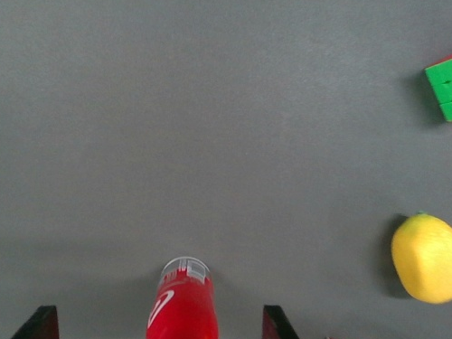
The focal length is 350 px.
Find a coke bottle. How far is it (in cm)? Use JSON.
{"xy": [181, 337], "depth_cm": 22.3}
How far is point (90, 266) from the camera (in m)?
0.357
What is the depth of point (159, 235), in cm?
35.2
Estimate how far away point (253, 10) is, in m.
0.325
